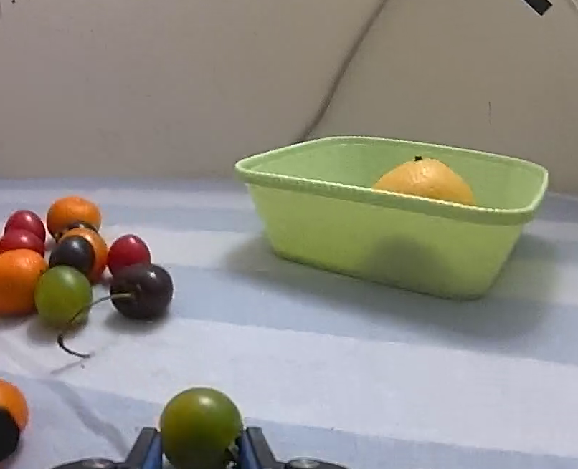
light green tub position in the image = x=391, y=241
farther one between pixel x=500, y=64 and pixel x=133, y=354 = Pixel x=500, y=64
pixel x=508, y=219 vs pixel x=531, y=155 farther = Pixel x=531, y=155
pixel of the green tomato = x=199, y=439
